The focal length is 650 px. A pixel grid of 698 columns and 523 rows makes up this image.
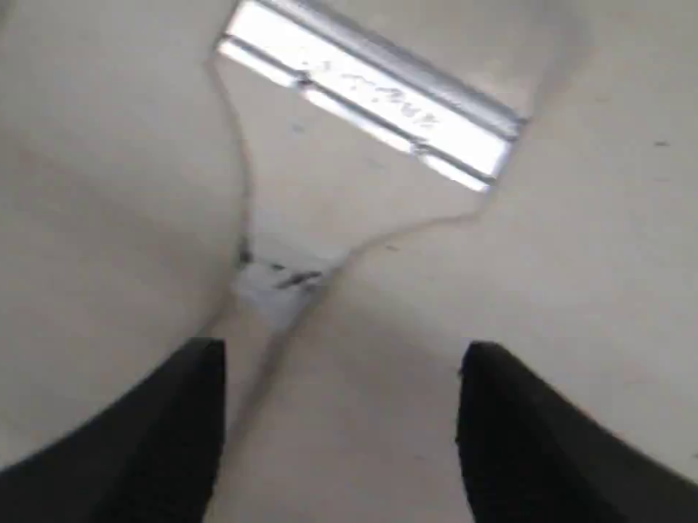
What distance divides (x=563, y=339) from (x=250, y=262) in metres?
0.108

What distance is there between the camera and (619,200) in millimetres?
220

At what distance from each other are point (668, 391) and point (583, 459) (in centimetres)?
16.7

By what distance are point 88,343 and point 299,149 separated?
0.308ft

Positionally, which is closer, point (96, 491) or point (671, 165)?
point (96, 491)

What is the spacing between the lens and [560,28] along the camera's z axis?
0.216 m

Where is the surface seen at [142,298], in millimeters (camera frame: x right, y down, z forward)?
(-67, 12, 212)

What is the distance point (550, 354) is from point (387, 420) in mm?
59

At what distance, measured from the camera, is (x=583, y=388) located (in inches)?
8.74

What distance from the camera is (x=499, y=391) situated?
0.098 m

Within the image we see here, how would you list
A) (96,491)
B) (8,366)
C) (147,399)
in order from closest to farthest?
(96,491) → (147,399) → (8,366)

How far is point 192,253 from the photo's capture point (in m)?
0.212

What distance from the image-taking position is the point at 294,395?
0.217 metres

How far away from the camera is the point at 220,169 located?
0.212 metres

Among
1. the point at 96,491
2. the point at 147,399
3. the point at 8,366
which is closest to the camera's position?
the point at 96,491

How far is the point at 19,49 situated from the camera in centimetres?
20.6

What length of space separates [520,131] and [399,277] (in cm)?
6.3

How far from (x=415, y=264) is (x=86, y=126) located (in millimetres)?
116

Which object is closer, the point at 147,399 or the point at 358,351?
the point at 147,399

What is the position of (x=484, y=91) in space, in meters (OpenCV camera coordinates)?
(0.045, -0.056, 0.216)

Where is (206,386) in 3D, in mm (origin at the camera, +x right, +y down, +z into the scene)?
(-22, 20, 102)

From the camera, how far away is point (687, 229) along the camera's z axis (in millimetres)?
222
